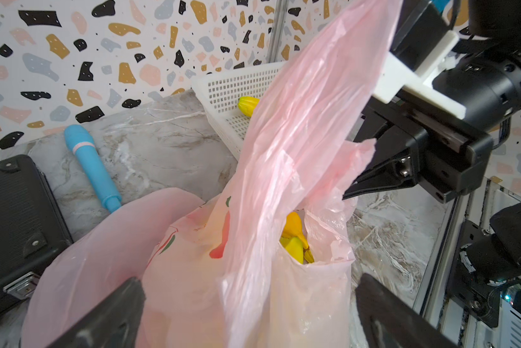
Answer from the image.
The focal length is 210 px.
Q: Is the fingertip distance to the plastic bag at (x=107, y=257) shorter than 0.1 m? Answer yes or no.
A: no
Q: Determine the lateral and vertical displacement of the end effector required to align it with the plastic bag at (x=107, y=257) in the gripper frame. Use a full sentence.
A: The sideways and vertical offset from the gripper's axis to the plastic bag at (x=107, y=257) is 17.2 cm to the left and 12.3 cm down.
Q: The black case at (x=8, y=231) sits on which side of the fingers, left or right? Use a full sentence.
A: To reach the black case at (x=8, y=231), the hand has to go left.
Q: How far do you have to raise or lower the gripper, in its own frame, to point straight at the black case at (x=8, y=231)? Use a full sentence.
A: The TCP, moving up or down in the gripper's own frame to center on the black case at (x=8, y=231), needs to go 10.7 cm down.
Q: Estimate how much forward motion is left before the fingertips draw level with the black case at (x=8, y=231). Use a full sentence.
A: Along the gripper's pointing direction, the black case at (x=8, y=231) lies ahead of the fingertips by 14.6 cm.
